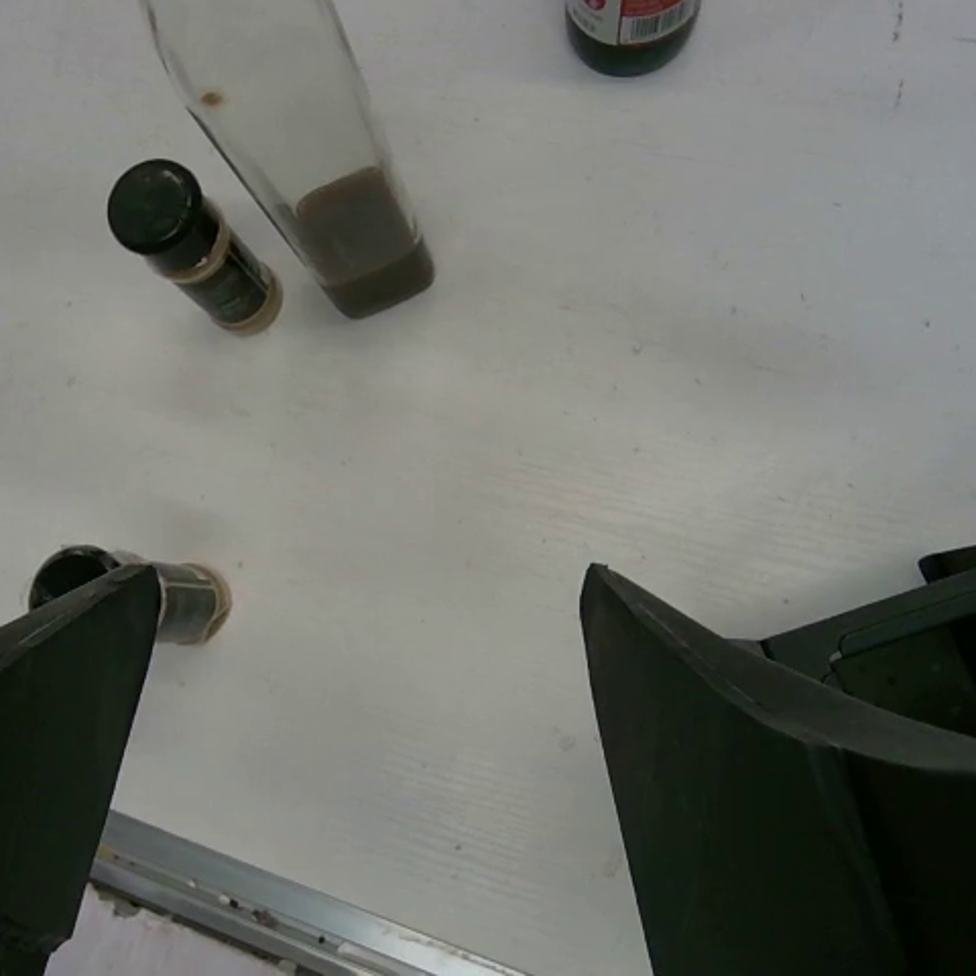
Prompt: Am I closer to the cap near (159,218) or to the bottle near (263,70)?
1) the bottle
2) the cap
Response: 1

